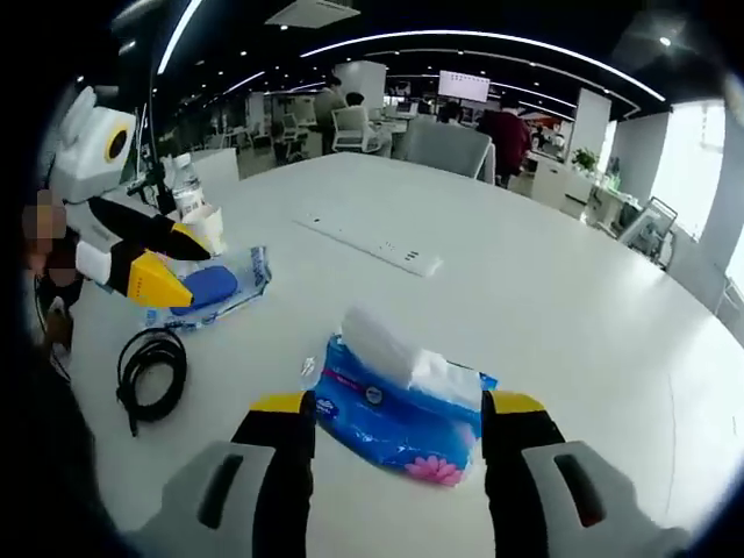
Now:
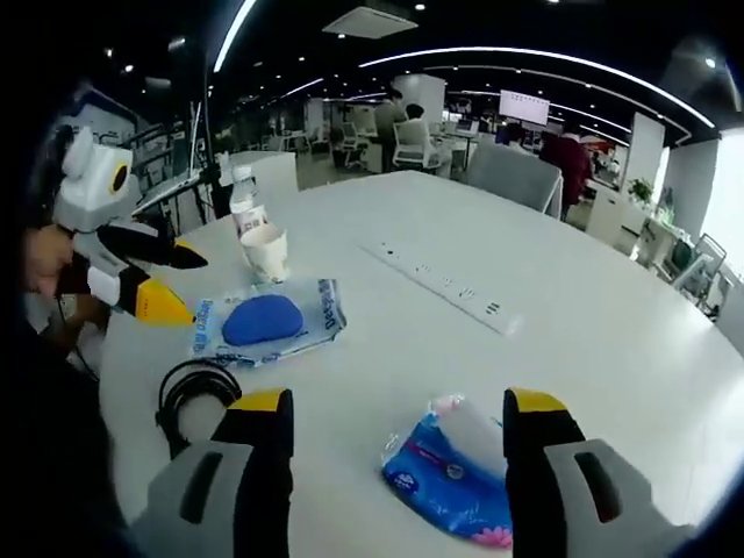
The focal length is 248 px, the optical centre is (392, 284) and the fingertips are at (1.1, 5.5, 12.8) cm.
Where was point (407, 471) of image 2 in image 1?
[326, 397]
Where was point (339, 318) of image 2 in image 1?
[266, 273]
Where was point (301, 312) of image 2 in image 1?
[236, 276]
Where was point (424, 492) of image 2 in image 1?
[345, 417]
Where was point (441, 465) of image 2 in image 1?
[360, 390]
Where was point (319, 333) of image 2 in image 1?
[249, 290]
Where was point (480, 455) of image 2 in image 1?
[397, 375]
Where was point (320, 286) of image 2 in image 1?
[252, 253]
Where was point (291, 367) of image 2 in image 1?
[226, 323]
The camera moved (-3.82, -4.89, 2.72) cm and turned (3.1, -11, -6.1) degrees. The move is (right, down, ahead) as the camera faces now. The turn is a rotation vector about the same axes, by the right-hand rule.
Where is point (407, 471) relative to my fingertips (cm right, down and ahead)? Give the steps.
Match in image 1: (326, 397)
Lens distortion: too large to triangulate
Depth by eye ≈ 14.7 cm
Right of the camera ≈ 1.2 cm
Down from the camera ≈ 14.1 cm
From the fingertips = (right, down, depth) − fingertips = (1.2, 14.1, 14.7) − (1.1, 5.5, 12.8) = (0.1, 8.6, 1.9) cm
Between the fingers? no
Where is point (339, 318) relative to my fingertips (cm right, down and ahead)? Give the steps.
Match in image 1: (266, 273)
Lens distortion: too large to triangulate
Depth by eye ≈ 27.6 cm
Right of the camera ≈ -6.0 cm
Down from the camera ≈ 3.9 cm
From the fingertips = (right, down, depth) − fingertips = (-6.0, 3.9, 27.6) − (1.1, 5.5, 12.8) = (-7.1, -1.6, 14.8) cm
Between the fingers? no
